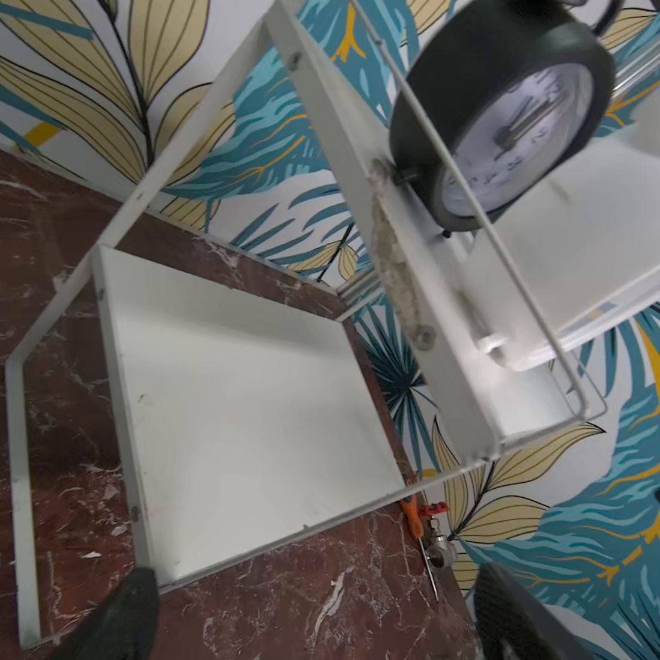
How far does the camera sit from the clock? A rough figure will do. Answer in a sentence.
Its depth is about 15 cm.
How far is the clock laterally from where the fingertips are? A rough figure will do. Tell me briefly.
Roughly 7 cm right for the clock.
